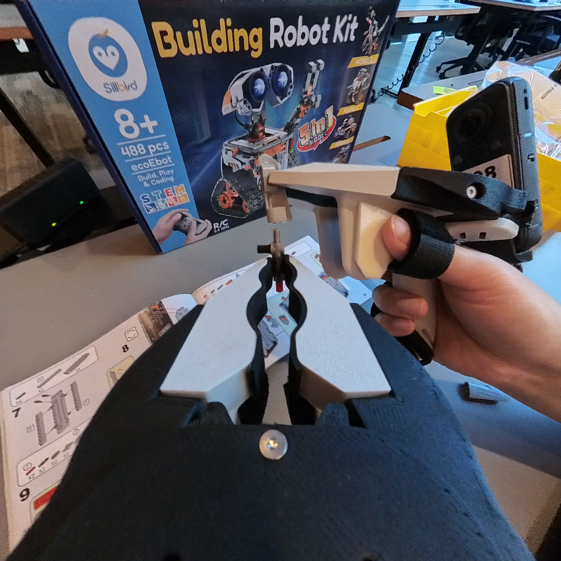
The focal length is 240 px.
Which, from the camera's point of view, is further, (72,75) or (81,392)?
(81,392)

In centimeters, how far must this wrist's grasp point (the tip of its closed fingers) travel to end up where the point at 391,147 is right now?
53.2

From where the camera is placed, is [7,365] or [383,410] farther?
[7,365]

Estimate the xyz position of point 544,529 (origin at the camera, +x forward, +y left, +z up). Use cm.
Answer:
(17.6, -19.8, -18.7)

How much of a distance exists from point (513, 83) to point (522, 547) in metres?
0.22

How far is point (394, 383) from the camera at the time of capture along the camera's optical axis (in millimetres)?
66

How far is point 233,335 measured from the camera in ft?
0.27

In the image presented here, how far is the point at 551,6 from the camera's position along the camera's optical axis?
2.59 m

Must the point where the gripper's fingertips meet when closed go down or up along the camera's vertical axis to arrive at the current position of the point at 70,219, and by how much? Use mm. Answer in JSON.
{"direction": "up", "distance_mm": 75}

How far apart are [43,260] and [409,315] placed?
415 mm

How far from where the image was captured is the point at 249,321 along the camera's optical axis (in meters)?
0.09

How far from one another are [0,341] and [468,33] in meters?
5.12

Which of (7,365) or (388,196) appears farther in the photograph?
(7,365)

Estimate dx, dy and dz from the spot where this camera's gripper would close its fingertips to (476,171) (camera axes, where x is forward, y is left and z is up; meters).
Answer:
(0.019, -0.144, 0.065)

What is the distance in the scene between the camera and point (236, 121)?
0.24m

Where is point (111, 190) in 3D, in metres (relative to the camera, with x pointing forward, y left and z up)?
(0.391, 0.280, 0.150)

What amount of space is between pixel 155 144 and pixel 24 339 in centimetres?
23.7

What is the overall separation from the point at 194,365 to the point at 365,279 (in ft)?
0.33

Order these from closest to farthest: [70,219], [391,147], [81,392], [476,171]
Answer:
[476,171], [81,392], [70,219], [391,147]

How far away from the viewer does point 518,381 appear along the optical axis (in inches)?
5.39

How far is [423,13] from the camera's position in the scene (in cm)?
177.7

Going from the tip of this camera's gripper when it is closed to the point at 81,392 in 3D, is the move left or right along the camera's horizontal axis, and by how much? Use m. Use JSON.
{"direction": "left", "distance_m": 0.179}

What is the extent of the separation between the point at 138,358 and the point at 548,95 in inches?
26.80

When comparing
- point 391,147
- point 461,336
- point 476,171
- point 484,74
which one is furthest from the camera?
point 484,74

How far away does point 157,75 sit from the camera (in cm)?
18.4

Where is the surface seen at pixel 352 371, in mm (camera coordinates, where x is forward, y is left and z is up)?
(69, -21, -27)

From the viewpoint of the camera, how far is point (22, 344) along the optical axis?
23.7 centimetres
